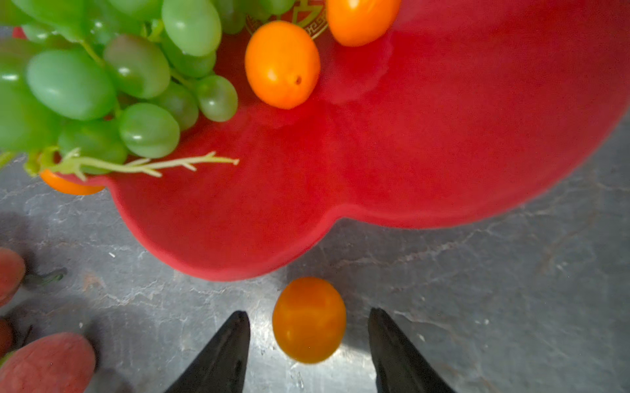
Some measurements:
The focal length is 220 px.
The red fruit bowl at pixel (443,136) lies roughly 8.4cm from the fingertips.
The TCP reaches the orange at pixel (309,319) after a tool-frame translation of 0.2cm to the right, 0.7cm up and 0.4cm back.
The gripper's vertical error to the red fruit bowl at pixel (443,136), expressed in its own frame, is 7.2cm up.
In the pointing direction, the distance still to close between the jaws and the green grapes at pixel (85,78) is 1.1cm.
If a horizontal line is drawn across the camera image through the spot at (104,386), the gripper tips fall above it.
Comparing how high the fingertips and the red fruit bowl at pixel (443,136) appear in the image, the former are lower.
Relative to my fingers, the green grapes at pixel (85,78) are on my left.
